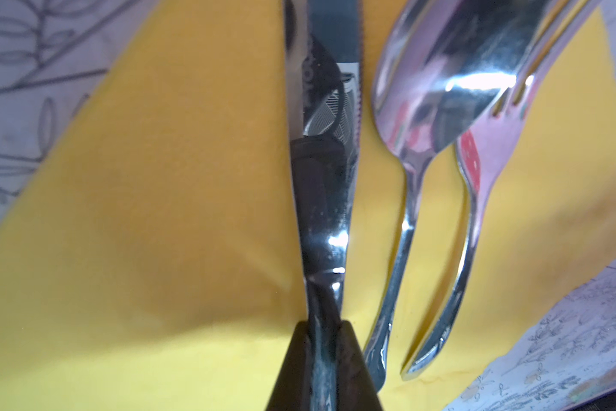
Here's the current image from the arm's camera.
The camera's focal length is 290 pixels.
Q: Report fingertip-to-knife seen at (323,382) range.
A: 1.2 centimetres.
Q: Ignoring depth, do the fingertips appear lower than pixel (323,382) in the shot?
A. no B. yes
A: A
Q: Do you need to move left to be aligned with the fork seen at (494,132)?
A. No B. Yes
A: A
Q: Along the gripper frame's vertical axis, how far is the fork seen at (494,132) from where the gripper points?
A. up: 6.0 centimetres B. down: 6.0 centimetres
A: A
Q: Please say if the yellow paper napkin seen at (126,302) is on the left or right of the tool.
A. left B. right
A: A
